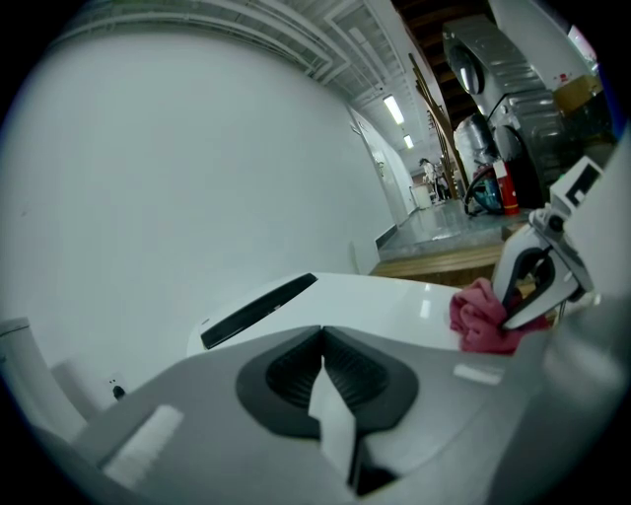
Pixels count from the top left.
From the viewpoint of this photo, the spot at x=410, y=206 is 320.9 cm away.
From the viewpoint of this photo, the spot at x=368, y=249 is 114.5 cm away.
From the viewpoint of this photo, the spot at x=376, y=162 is 189.7 cm away.
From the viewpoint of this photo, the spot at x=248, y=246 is 51.0 cm away.
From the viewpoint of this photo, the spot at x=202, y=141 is 41.9 cm away.
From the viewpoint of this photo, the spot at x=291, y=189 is 69.9 cm away.
